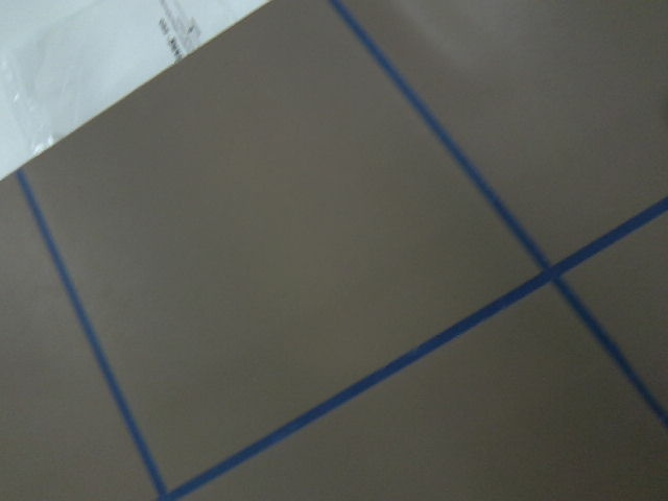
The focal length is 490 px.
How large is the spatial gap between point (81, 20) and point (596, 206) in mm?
720

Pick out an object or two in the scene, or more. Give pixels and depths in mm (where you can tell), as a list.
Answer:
- white bench (136, 37): 674 mm
- clear plastic bag (43, 74)

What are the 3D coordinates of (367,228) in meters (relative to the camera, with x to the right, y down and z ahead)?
(0.031, -0.023, 0.449)

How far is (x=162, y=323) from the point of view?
47.2 cm

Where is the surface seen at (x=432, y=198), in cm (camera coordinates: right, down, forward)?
(8.9, -5.0, 44.2)

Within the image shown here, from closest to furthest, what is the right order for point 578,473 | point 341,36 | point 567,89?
point 578,473, point 567,89, point 341,36

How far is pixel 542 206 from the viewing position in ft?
1.381

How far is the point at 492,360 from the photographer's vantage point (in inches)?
15.91

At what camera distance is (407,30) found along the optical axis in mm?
481

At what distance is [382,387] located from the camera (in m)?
0.418

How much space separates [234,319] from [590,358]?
30.8 centimetres

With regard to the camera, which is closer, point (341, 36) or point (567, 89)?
point (567, 89)

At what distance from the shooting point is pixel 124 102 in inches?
21.00

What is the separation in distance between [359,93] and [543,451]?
0.357 metres

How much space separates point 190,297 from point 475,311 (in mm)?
266

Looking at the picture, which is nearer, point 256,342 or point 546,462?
point 546,462

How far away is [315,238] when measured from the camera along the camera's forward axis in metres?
0.458

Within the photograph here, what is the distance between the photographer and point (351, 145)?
0.469 meters
